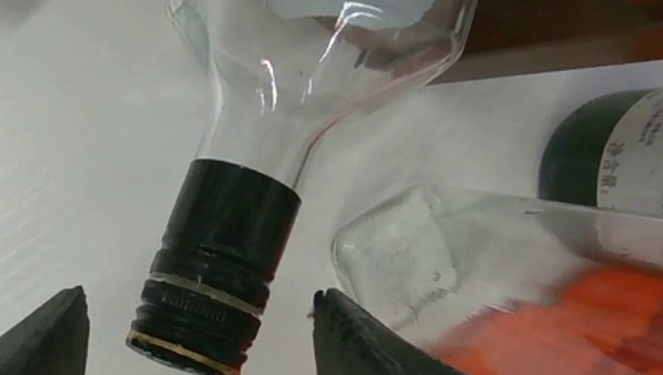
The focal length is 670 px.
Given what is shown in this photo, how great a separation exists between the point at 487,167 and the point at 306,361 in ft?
0.363

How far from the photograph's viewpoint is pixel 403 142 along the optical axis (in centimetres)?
27.7

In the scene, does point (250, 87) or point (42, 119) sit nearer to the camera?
point (250, 87)

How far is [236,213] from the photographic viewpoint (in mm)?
150

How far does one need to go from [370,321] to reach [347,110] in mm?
63

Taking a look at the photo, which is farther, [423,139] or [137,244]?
[423,139]

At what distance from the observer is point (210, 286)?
145 millimetres

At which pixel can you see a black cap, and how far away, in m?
(212, 278), 0.145 m

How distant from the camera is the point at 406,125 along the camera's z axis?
0.277m

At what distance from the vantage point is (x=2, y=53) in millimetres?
210

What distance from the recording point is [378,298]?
0.901 ft

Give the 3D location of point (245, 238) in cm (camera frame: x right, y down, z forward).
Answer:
(-2.0, 1.1, 14.9)

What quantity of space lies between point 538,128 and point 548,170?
1.9 cm

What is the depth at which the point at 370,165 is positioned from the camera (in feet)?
0.891

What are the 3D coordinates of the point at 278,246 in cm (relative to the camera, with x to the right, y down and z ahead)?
(-1.3, 1.4, 15.5)

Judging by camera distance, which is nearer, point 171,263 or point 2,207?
point 171,263

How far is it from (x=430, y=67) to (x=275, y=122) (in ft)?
0.137

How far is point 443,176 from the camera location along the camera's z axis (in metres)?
0.286
